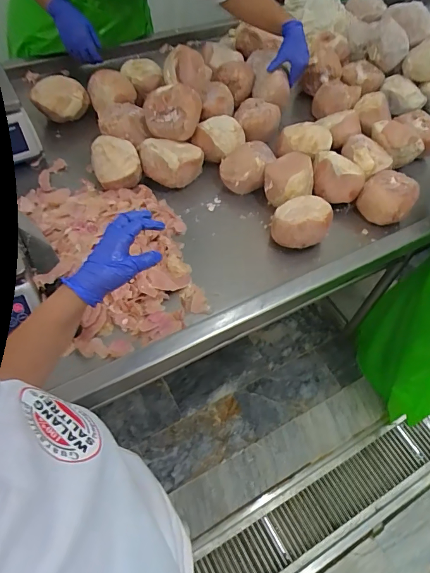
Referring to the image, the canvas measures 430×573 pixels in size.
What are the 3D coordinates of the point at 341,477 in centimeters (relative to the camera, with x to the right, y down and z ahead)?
(45.7, 68.7, 142.8)

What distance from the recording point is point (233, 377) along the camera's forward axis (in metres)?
1.586

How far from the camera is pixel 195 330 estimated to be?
706 millimetres

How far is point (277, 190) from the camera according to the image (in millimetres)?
905

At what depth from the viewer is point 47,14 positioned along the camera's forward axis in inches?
44.51

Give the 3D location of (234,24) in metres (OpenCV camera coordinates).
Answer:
(0.066, -0.903, 1.365)

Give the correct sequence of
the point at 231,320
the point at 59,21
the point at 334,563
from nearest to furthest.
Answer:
the point at 231,320 < the point at 59,21 < the point at 334,563

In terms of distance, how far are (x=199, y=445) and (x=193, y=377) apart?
259 mm

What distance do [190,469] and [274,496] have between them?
307 millimetres

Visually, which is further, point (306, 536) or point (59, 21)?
point (306, 536)

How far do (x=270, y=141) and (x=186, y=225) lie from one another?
1.183 feet

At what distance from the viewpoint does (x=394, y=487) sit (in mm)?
1401

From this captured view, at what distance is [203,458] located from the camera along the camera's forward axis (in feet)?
4.567

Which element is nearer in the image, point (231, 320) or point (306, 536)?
point (231, 320)

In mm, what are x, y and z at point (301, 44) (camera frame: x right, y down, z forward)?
(241, -669, 1097)

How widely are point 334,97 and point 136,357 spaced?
948mm

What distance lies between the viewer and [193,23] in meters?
1.408

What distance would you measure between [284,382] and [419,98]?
1.075 metres

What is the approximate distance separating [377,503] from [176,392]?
2.643ft

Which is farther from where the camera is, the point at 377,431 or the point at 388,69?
the point at 377,431

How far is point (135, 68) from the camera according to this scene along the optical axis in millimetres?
1137

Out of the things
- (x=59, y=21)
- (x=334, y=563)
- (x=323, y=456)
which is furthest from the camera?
(x=323, y=456)

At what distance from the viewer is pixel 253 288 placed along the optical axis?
0.821m
